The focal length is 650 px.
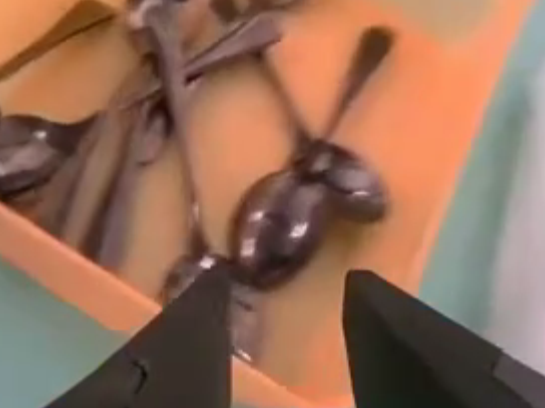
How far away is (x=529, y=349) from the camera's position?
0.262 metres

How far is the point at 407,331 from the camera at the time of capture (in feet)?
0.272

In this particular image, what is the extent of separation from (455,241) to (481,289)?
0.086 feet

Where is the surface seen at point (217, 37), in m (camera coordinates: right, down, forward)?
(-0.028, -0.085, 0.325)

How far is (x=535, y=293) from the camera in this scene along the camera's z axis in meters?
0.275

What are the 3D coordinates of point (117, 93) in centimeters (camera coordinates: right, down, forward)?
(-7.4, -5.3, 30.3)

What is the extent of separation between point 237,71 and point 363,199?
9.5cm

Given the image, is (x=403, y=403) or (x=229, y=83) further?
(x=229, y=83)

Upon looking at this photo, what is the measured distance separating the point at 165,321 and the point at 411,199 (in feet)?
0.679

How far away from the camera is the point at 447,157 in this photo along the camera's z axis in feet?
0.881

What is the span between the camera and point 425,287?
1.033 ft

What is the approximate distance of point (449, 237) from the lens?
33.1 cm

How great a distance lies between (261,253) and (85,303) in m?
0.076

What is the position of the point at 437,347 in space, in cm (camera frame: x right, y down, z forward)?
(1.9, 1.7, 7.8)

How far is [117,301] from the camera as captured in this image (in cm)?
22.8

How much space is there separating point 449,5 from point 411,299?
0.294m

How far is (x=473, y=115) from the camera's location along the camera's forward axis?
271 mm

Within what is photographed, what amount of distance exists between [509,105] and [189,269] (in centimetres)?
21.5

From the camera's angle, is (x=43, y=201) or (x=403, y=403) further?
(x=43, y=201)

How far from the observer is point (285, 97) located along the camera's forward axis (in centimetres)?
32.6

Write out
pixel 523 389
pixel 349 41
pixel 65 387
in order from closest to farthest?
pixel 523 389 → pixel 65 387 → pixel 349 41

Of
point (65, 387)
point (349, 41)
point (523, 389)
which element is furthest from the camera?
point (349, 41)
